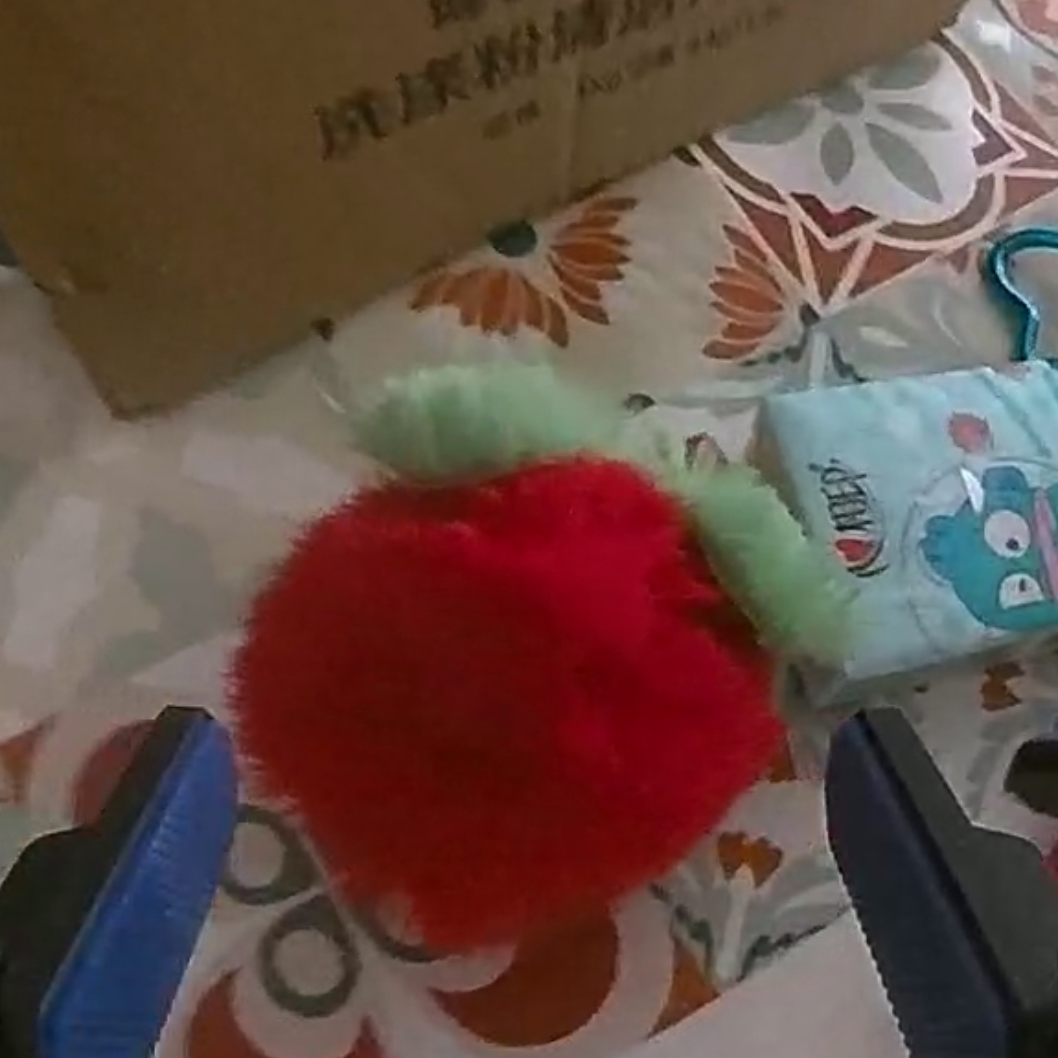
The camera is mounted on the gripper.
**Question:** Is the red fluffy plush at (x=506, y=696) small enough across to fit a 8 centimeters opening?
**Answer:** yes

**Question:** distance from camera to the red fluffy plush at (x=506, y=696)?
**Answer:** Around 5.0 inches.

